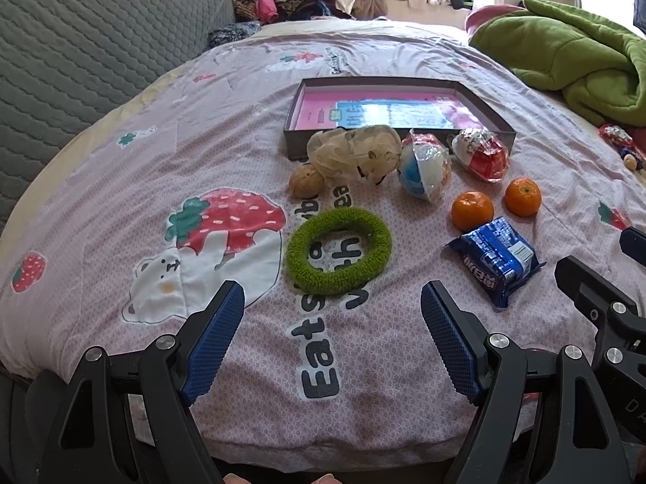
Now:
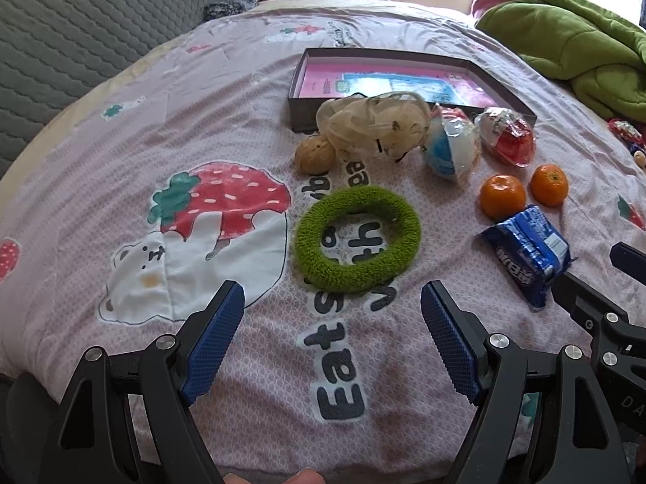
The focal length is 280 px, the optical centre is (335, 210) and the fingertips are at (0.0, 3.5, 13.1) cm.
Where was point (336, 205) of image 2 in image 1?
[321, 224]
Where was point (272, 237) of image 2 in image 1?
[269, 251]
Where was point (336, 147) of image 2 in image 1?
[323, 174]
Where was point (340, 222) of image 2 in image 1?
[326, 238]
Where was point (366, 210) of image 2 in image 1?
[346, 227]
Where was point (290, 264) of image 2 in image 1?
[283, 273]
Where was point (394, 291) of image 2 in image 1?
[366, 293]
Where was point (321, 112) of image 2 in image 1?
[311, 143]
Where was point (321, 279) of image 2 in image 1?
[306, 283]
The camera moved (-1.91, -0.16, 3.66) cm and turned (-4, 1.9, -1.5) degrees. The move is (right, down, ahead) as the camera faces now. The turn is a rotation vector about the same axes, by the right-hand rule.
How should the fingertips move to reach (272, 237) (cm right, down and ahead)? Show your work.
Same point in image 1: (269, 251)
Lens distortion: too large to triangulate
Depth ≈ 18.1 cm
Right of the camera = (x - centre x) · depth / focal length = (272 - 335) · 18.1 / 280 = -4.1 cm
Down from the camera = (y - centre y) · depth / focal length = (237 - 210) · 18.1 / 280 = 1.7 cm
Offset = (right, down, depth) - fingertips = (-4.1, 1.7, 18.1) - (0.0, 3.5, 13.1) = (-4.1, -1.8, 5.0) cm
Is that point where the fingertips would close? no
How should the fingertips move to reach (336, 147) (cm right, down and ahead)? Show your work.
Same point in image 1: (323, 174)
Lens distortion: small
Corrected for the turn = (323, 174) rotated by (4, -1.9, 1.5) degrees = (315, 153)
Disparity in x = 315 - 336 = -21 px
Pixels from centre = 315 - 335 = -20 px
Depth = (focal length · move right - pixels from centre · move ahead) / disparity = (280 · (-1.91) - (-20) · 3.66) / (-21) = (-534.8 - (-73.2)) / (-21) = -461.6 / (-21) = 22.0 cm
Right of the camera ≈ 0.1 cm
Down from the camera ≈ -5.1 cm
Offset = (right, down, depth) - fingertips = (0.1, -5.1, 22.0) - (0.0, 3.5, 13.1) = (0.1, -8.6, 8.9) cm
Is that point where the fingertips would close? no
